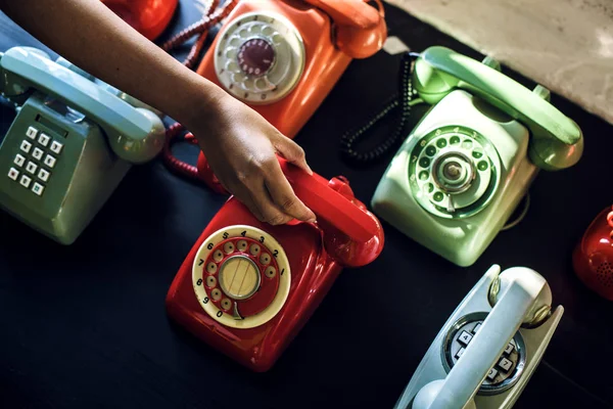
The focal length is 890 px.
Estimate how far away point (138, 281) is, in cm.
101.3
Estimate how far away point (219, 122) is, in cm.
79.9
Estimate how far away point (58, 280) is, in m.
1.013
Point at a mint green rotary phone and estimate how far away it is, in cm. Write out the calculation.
Position in the image: (471, 154)
Endpoints: (416, 240), (516, 83)
Apparent size = √((516 − 416)² + (240 − 83)²) = 186 px
Physical size ≈ 20.5 cm
Depth = focal length × physical size ÷ apparent size = 890 × 20.5 ÷ 186 = 98.1 cm
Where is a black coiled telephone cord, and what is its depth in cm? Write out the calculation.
Position in the image: (386, 110)
Endpoints: (356, 162), (418, 54)
Apparent size = √((418 − 356)² + (162 − 54)²) = 125 px
Physical size ≈ 14.5 cm
Depth = focal length × physical size ÷ apparent size = 890 × 14.5 ÷ 125 = 103.2 cm
